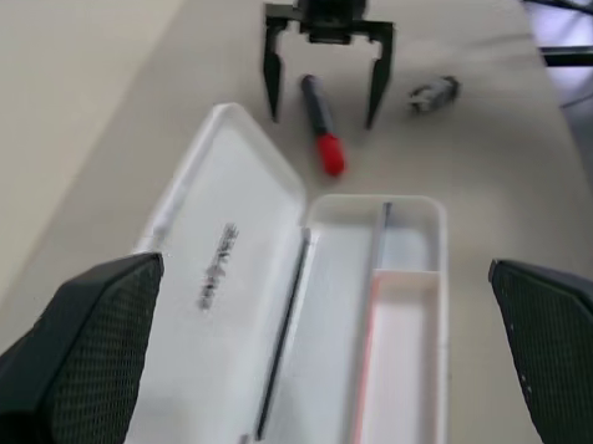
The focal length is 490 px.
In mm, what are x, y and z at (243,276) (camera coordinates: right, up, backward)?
(-26, -27, -236)

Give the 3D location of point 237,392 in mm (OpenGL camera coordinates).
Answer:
(-26, -76, -215)

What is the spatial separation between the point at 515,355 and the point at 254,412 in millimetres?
161

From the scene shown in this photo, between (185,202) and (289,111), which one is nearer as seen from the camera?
(185,202)

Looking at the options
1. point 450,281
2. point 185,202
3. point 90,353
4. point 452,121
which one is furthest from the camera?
point 452,121

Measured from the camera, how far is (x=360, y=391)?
0.772 ft

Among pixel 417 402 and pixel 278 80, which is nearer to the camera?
pixel 417 402

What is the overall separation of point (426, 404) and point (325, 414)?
4.8cm

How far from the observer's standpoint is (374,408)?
0.750 feet

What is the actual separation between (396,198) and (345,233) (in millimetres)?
45

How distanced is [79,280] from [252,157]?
192 mm

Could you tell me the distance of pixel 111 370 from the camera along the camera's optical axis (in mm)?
73

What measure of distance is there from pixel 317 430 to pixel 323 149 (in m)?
0.204

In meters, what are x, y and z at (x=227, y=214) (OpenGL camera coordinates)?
(-0.033, 0.003, -0.232)

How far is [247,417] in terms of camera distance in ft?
0.721

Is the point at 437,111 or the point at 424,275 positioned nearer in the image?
the point at 424,275

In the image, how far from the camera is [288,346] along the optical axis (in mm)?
259

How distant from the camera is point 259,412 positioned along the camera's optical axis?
232mm

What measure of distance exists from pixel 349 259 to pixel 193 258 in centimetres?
11.6

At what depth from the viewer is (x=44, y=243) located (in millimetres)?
363

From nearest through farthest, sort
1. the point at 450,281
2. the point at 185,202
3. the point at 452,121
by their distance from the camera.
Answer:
the point at 185,202
the point at 450,281
the point at 452,121

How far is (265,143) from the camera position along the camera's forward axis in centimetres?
27.8

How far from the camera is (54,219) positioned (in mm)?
380
